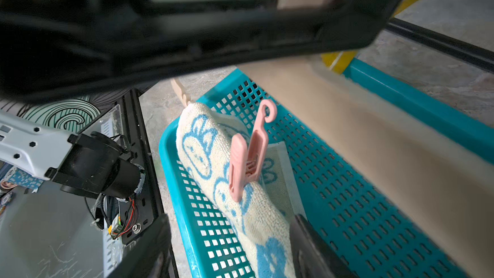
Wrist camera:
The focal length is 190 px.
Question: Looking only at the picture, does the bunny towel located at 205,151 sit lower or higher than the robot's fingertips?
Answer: Higher.

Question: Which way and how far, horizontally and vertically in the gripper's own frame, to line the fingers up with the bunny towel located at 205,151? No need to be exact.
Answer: Left: 0.02 metres, down: 0.02 metres.

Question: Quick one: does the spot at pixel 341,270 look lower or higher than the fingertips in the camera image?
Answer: Lower.

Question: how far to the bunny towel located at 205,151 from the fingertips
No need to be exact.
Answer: About 0.09 metres.

